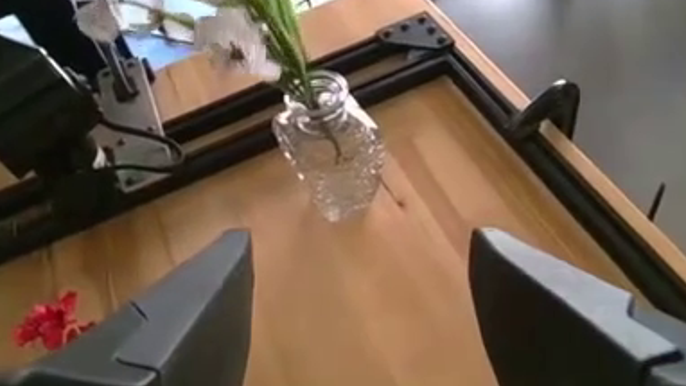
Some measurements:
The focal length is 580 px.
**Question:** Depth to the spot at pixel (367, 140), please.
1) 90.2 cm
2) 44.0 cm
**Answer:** 2

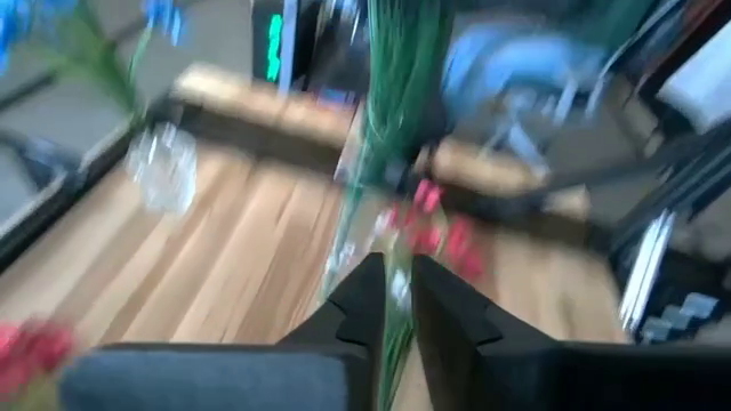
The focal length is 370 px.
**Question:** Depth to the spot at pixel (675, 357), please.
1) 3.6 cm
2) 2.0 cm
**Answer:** 1

